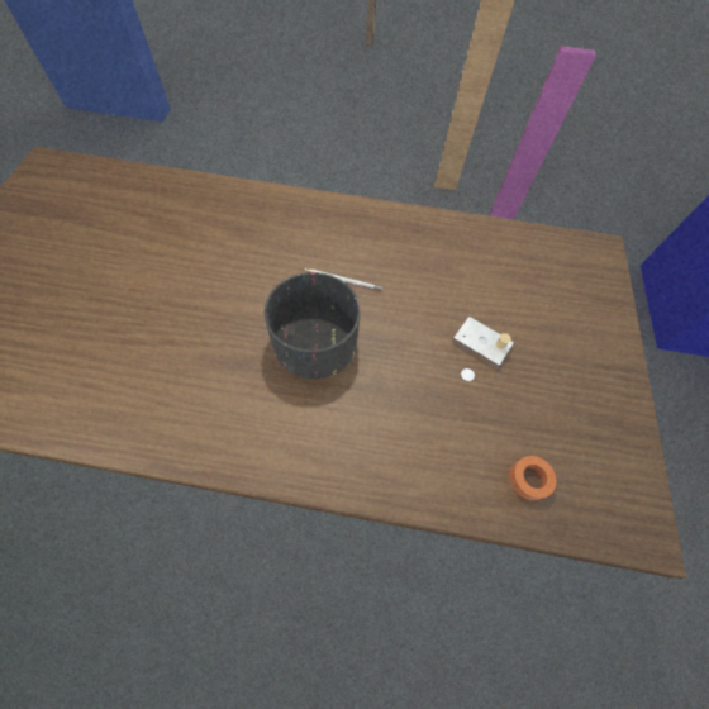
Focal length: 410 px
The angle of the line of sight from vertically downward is 28 deg.
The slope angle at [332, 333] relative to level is 0 deg.
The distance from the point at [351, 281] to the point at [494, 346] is 258 mm.
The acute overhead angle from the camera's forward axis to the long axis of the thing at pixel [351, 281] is 78 deg.
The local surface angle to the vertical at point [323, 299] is 2 deg.
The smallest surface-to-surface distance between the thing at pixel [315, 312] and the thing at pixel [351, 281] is 60 mm.
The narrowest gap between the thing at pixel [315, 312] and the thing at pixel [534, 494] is 275 mm.
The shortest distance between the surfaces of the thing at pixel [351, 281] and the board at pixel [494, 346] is 147 mm.
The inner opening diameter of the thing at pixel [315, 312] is 128 mm.
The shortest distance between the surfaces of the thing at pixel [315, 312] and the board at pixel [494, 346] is 153 mm.
